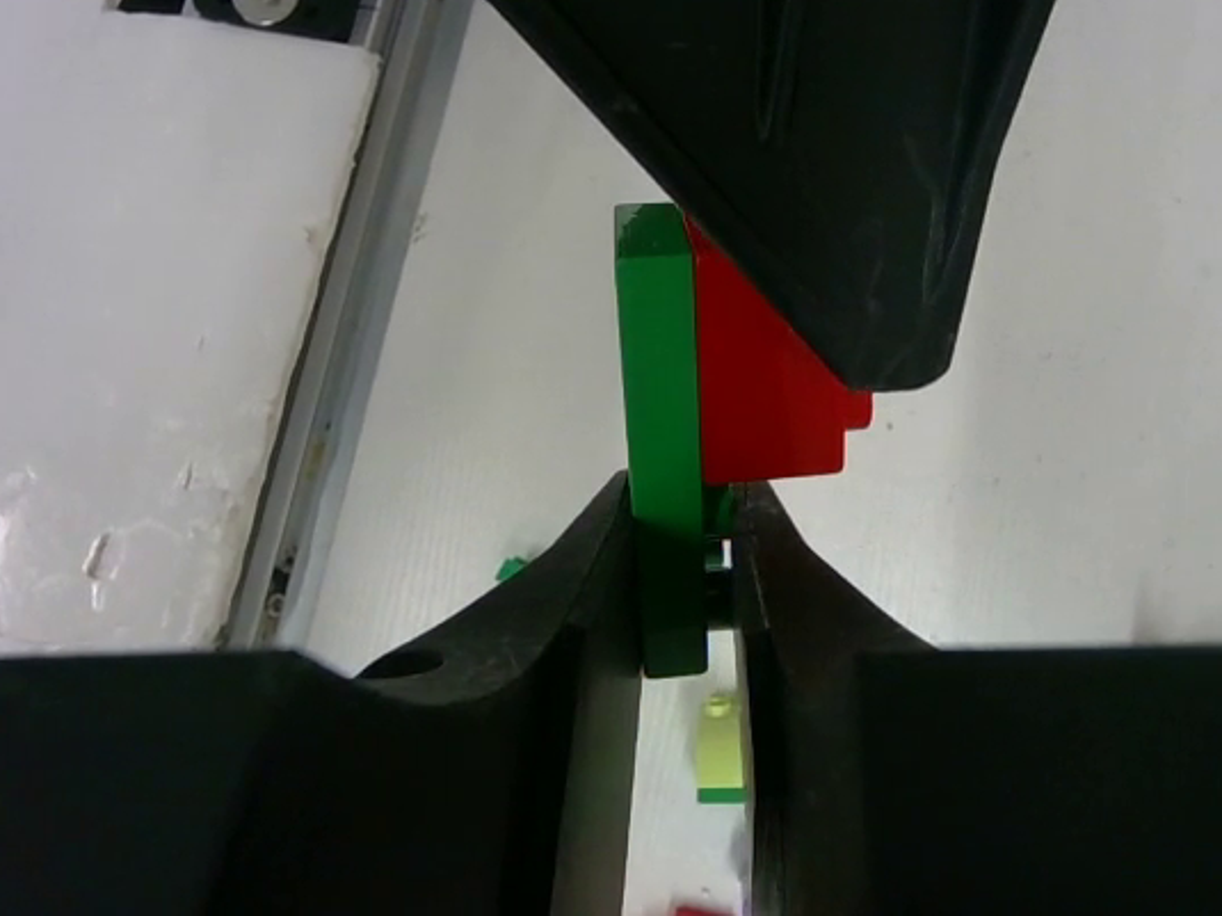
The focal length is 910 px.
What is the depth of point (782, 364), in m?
0.114
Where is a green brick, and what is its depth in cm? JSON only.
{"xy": [656, 263], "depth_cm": 10.8}
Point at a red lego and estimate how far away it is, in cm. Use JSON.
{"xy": [777, 414], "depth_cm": 11.6}
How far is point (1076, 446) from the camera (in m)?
0.373
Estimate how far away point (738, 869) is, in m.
0.345
